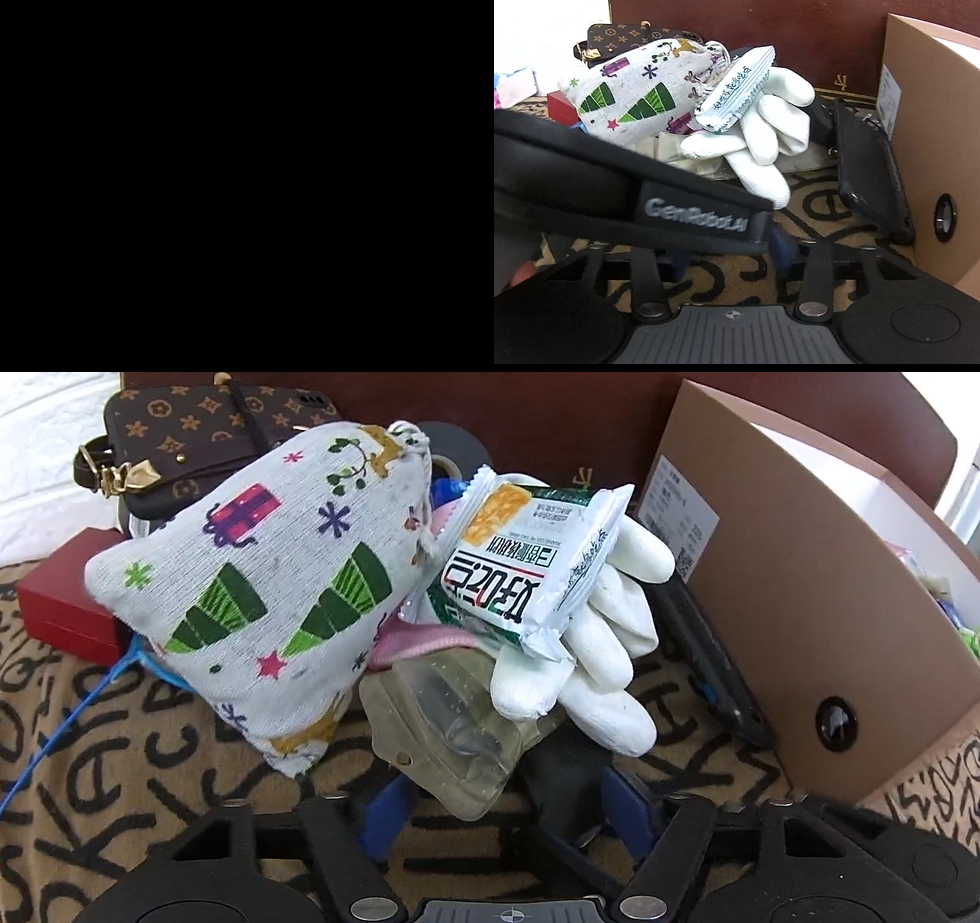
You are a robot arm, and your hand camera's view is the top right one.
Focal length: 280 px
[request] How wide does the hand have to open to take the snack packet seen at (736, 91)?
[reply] 2.3 centimeters
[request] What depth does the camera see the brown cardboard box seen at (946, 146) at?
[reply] 12.0 centimeters
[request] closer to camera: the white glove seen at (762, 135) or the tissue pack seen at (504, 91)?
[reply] the white glove
